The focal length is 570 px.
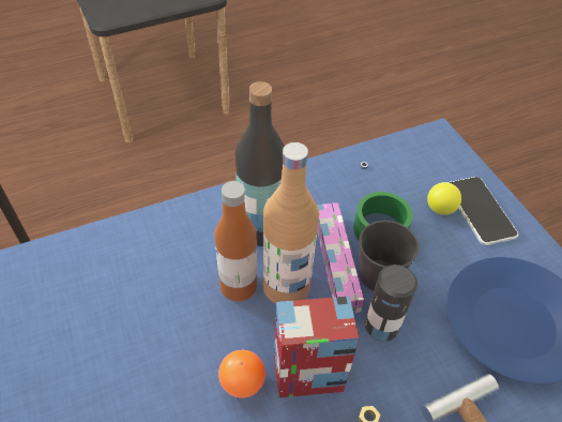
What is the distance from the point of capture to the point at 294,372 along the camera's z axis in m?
0.73

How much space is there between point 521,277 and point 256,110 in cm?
51.0

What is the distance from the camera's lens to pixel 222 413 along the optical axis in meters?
0.78

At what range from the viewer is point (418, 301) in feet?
2.97

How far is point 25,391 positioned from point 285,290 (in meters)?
0.40

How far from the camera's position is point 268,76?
2311 mm

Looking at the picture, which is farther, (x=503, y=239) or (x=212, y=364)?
(x=503, y=239)

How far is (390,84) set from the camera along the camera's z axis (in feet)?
7.54

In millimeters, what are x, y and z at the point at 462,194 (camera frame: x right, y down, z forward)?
(329, -30, 1043)

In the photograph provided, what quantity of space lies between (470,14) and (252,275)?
221.8 centimetres

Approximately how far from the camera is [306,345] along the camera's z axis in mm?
678

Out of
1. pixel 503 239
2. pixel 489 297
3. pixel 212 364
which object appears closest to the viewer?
pixel 212 364

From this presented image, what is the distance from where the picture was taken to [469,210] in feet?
3.34

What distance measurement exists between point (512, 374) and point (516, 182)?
1.30 m

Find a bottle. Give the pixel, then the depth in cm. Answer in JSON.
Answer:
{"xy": [259, 156], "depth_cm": 81.4}

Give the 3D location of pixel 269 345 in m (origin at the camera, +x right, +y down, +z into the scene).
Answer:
(-0.018, 0.202, 0.849)

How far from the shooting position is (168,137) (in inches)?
81.53

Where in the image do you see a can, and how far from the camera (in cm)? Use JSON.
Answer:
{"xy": [390, 302], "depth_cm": 77.2}

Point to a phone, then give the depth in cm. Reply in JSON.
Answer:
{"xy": [484, 212], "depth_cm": 101.7}
